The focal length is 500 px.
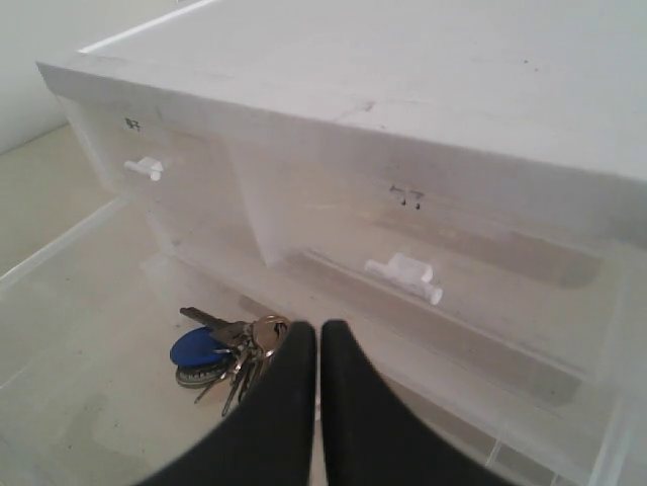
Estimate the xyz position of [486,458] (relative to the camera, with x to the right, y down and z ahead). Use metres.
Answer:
(0.097, 0.138, 0.295)

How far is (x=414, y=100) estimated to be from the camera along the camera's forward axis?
16.7cm

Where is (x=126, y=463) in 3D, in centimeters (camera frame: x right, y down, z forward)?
(-13.1, 16.1, 33.8)

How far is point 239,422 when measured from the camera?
74 millimetres

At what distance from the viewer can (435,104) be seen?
155 mm

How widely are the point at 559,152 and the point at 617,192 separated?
1.7cm

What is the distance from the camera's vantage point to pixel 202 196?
28.9 centimetres

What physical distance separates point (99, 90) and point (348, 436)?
0.832 feet

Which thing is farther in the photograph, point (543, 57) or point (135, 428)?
point (135, 428)

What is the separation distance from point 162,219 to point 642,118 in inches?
11.99

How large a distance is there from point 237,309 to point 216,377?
17.4 centimetres

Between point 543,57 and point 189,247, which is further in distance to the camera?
point 189,247

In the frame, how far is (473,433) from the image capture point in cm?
30.8

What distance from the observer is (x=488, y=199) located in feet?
0.434

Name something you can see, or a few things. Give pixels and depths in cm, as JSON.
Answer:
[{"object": "keys", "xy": [217, 349], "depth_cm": 27.8}]

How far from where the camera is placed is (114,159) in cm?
33.8

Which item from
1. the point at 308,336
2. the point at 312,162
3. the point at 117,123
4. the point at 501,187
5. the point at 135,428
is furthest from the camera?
the point at 135,428

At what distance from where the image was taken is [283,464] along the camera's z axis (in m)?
0.063
